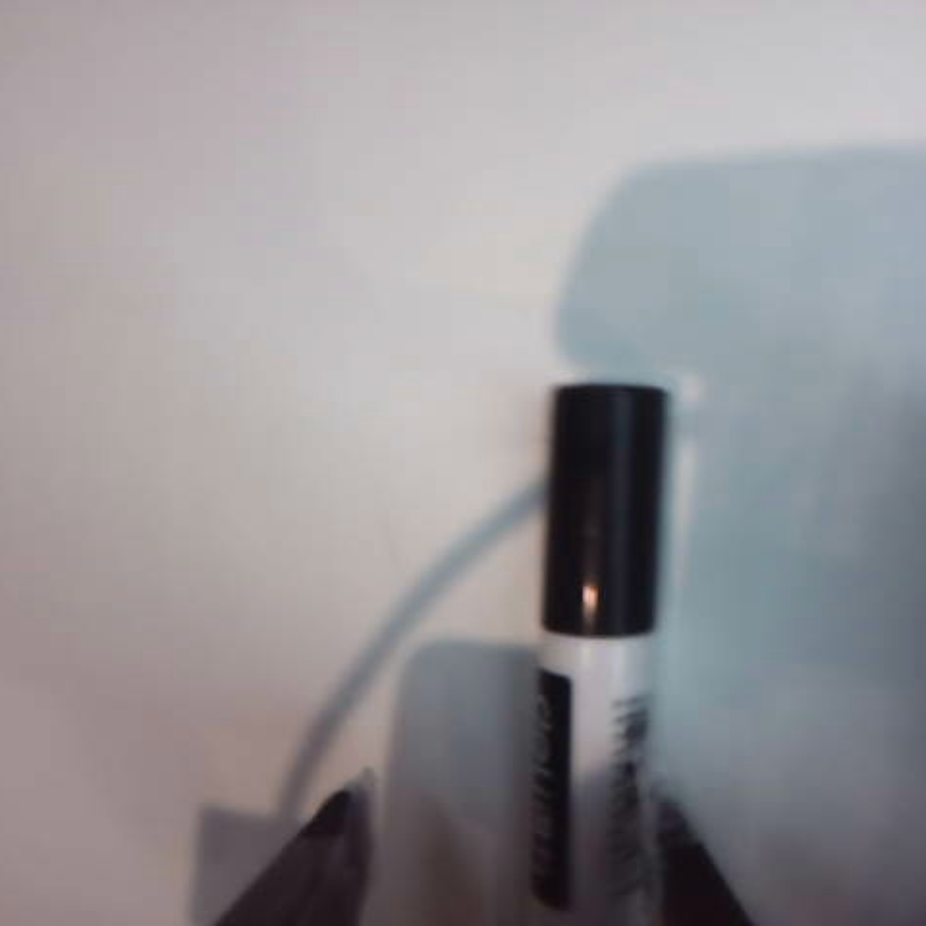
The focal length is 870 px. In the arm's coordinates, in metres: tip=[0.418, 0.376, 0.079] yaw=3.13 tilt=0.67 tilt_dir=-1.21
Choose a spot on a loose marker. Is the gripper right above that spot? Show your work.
Loose marker: pixel (600, 579)
Spot straight below the gripper: (554, 760)
Offset right in the image ≈ 0.007 m
Offset up in the image ≈ 0.024 m
Image right, in the arm's axes = (cos(yaw), sin(yaw)) = (cos(3.13), sin(3.13)) = (-1.000, 0.012)
Image up, in the arm's axes = (-sin(yaw), cos(yaw)) = (-0.012, -1.000)
Move = offset right * image right + offset up * image up = 0.007 * (-1.000, 0.012) + 0.024 * (-0.012, -1.000) = (-0.007, -0.024) m
Goal = tip + move = (0.418, 0.376) + (-0.007, -0.024) = (0.411, 0.352) m
Length of the move = sqrt((-0.007)^2 + (-0.024)^2) = 0.025 m
Lined up (within 0.02 m)? 0.025 >= 0.02, so no
